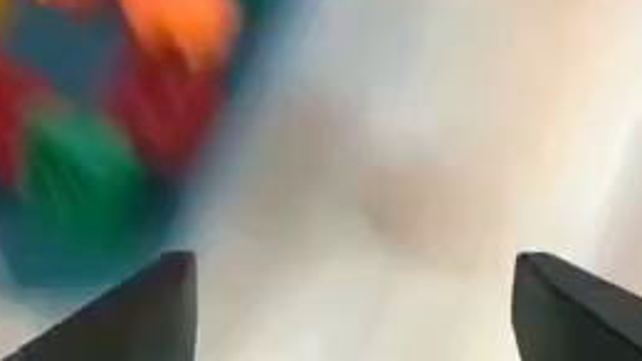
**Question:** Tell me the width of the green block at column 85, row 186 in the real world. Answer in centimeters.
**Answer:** 3.8

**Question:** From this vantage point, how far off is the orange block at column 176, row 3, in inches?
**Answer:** 9.7

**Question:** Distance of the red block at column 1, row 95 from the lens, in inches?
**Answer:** 10.1

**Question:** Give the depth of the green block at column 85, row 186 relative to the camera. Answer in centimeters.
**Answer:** 25.6

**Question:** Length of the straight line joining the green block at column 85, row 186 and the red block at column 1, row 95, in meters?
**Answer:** 0.040

